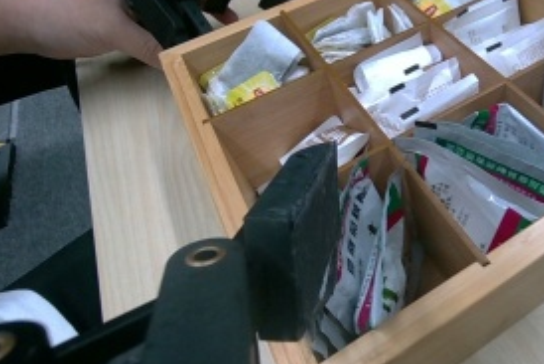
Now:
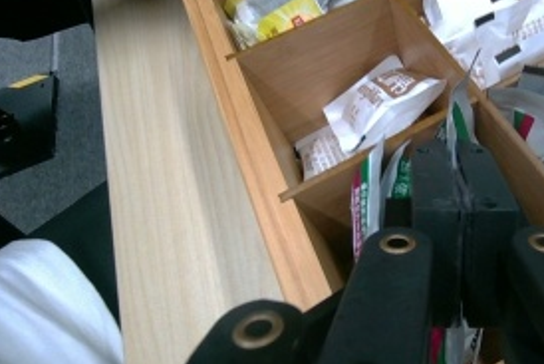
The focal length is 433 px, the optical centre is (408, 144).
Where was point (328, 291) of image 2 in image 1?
hidden
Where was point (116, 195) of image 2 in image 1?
[100, 240]
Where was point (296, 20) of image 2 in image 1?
[257, 92]
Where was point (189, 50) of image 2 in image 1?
[165, 116]
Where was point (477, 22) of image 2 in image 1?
[391, 91]
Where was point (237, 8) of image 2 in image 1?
[209, 83]
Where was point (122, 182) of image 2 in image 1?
[106, 228]
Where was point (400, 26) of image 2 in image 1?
[337, 94]
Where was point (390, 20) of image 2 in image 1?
[329, 90]
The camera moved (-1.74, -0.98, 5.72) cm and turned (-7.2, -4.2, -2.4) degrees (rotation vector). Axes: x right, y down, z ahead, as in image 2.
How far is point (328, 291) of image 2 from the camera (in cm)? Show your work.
Match in image 1: hidden, so can't triangulate
Depth: about 11.3 cm
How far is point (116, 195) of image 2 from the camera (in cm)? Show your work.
Match in image 1: (100, 240)
Lens distortion: small
With the camera's turn undone = (100, 240) rotated by (7.2, 4.2, 2.4) degrees = (148, 170)
Parallax in x = 148 - 116 = 32 px
Pixels from centre = 148 - 408 = -260 px
Depth = (focal length * move right - pixels from centre * move ahead) / parallax = (433 * (-1.74) - (-260) * 5.72) / 32 = (-753.42 - (-1487.2)) / 32 = 733.78 / 32 = 22.9 cm
